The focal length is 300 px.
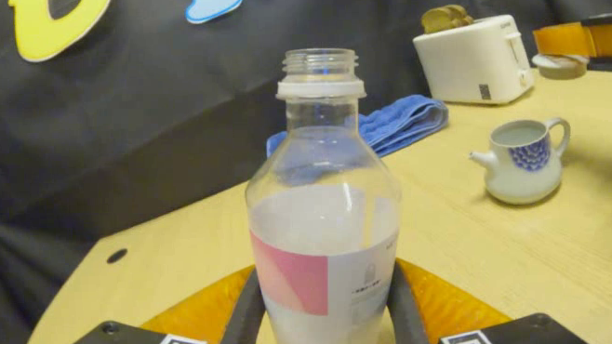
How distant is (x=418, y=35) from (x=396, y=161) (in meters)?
0.354

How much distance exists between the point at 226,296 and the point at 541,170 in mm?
272

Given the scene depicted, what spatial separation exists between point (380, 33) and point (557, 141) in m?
0.431

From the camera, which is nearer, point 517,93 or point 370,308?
point 370,308

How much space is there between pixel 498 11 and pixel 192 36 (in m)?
0.765

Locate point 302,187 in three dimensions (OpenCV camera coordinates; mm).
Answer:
(-1, 6, 95)

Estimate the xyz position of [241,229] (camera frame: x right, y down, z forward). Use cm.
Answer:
(-9.8, 10.0, 43.7)

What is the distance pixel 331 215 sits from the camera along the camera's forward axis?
0.093m

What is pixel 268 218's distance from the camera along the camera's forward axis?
99 millimetres

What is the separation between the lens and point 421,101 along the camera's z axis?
48.7 cm

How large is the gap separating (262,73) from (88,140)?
0.425 meters

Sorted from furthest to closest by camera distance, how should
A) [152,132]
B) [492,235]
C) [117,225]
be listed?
[117,225]
[152,132]
[492,235]

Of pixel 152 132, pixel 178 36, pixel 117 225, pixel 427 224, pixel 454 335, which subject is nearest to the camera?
pixel 454 335

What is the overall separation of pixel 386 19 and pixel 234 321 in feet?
2.100

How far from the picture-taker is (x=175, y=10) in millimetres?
461

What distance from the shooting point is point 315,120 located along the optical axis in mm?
97

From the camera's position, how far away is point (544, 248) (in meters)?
0.172

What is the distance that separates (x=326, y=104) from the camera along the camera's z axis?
0.095 meters

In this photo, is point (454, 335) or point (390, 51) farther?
point (390, 51)

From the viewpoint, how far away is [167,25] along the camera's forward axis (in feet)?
1.542

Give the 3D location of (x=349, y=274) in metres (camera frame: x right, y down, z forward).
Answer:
(0.014, 0.041, 0.097)

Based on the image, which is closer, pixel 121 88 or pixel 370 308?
pixel 370 308

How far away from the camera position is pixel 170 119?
53.8 cm
